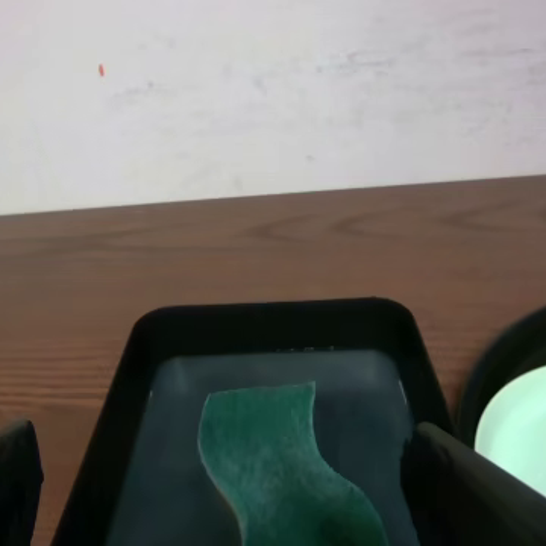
Lateral shift needed to align the end effector with the sponge near x=273, y=454 (cm)? Return JSON. Positive means left.
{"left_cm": -2.7}
In its own camera frame, must the tool tip rise or drop to point straight at the sponge near x=273, y=454? Return JSON.
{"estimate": "down"}
Project the fingertip-to-sponge near x=273, y=454 vector onto the approach axis: how long is it (cm)? Return JSON.
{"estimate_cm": 11.5}
